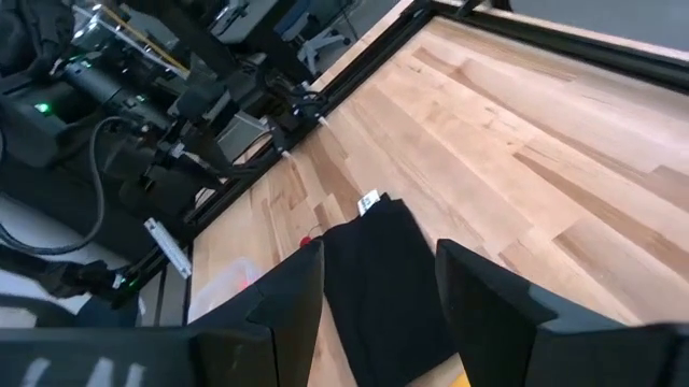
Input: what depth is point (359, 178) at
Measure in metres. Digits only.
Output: 0.575
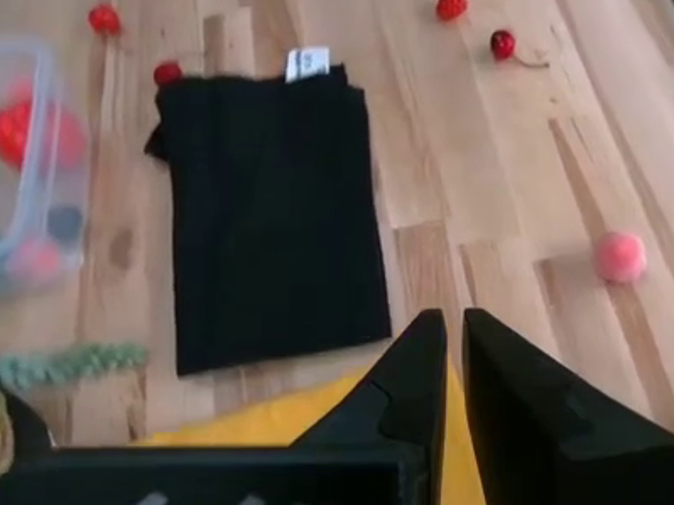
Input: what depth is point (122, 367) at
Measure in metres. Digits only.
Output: 0.384
